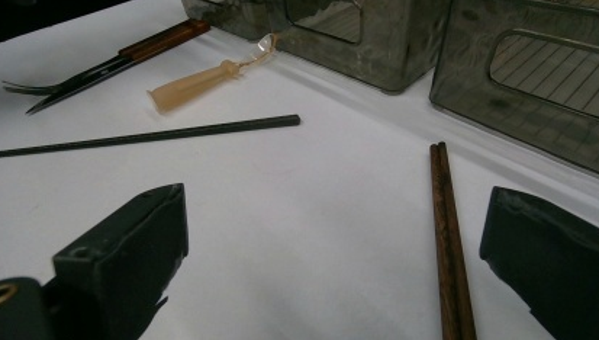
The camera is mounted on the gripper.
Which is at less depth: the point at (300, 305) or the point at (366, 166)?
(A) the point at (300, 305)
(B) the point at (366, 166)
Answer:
(A) the point at (300, 305)
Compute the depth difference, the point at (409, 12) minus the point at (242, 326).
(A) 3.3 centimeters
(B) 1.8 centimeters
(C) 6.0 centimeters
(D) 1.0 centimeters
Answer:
(C) 6.0 centimeters
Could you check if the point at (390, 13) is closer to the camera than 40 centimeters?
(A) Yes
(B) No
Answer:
(A) Yes
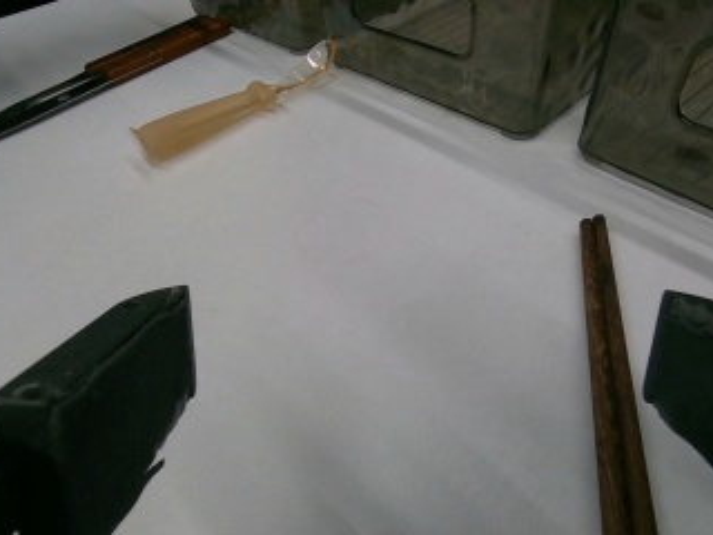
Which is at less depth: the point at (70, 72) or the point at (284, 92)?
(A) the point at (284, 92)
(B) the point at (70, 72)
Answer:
(A) the point at (284, 92)
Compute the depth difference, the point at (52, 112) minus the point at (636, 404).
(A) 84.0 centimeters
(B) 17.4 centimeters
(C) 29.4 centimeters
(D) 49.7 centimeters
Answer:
(B) 17.4 centimeters
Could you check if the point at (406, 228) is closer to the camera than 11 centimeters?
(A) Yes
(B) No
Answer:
(B) No
